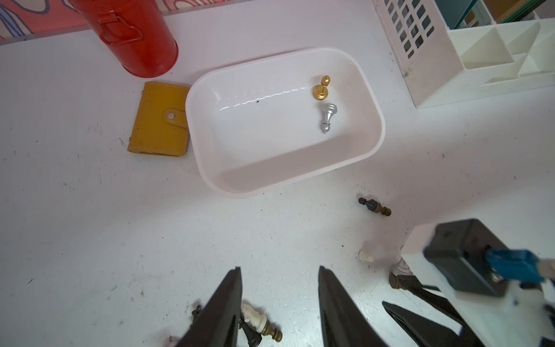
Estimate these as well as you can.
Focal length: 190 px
> Filling the blank in 'the white knight at [255, 318] is to the ___ of the yellow wallet at [159, 120]', which word makes it false, right or left?
left
> Of the yellow wallet at [159, 120] or the white knight at [255, 318], which would a right-moving sweep hit last?
the white knight
